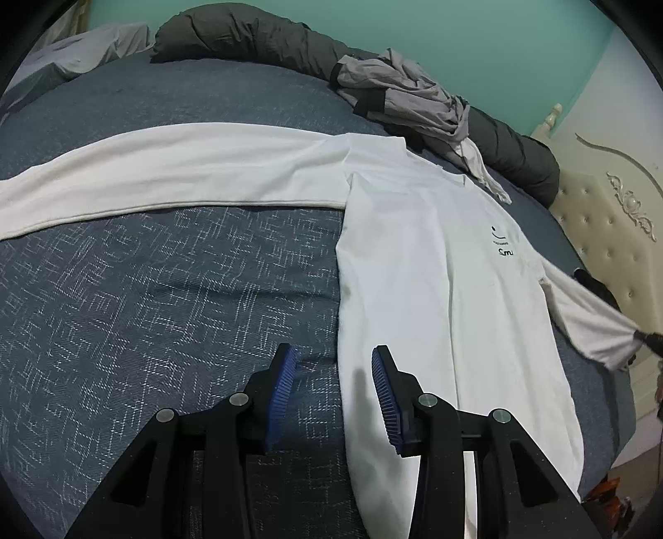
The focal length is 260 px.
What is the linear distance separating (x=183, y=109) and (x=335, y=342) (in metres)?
0.385

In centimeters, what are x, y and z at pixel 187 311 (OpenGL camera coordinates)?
(-9.1, -1.8, -14.0)

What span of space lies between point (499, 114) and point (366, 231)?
1341 mm

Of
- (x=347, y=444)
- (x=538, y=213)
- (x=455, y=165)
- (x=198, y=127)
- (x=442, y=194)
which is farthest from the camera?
(x=538, y=213)

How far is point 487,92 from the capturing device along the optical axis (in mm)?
822

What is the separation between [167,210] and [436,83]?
0.766 m

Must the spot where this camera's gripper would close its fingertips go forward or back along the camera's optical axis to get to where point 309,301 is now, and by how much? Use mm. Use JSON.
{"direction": "forward", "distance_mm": 51}

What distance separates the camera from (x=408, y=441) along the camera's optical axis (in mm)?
65

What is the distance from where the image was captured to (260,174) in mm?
218

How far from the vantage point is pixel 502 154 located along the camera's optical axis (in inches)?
31.52

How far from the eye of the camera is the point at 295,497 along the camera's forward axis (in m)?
0.093

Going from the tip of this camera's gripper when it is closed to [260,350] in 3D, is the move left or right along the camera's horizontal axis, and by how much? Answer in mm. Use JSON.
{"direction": "left", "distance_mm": 44}

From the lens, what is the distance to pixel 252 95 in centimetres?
37.5

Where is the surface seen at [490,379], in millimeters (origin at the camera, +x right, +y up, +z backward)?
(149, -91, -194)

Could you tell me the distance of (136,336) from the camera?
116 mm

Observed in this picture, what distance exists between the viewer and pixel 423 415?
0.072m

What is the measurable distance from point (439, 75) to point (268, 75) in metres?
0.839

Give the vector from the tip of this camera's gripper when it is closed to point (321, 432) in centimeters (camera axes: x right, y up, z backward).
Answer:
(-0.6, -4.6, 1.0)

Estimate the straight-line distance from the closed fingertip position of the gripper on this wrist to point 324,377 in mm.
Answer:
27

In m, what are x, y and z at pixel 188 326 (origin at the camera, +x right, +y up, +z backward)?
(-0.087, -0.026, -0.136)

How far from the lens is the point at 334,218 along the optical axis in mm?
241

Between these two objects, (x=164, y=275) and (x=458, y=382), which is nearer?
(x=164, y=275)

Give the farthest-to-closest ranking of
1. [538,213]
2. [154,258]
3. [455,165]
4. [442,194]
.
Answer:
[538,213], [455,165], [442,194], [154,258]

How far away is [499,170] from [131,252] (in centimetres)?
121.2

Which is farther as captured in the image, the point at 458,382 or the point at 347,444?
the point at 458,382

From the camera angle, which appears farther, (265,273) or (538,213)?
(538,213)

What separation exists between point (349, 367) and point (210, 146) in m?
0.243
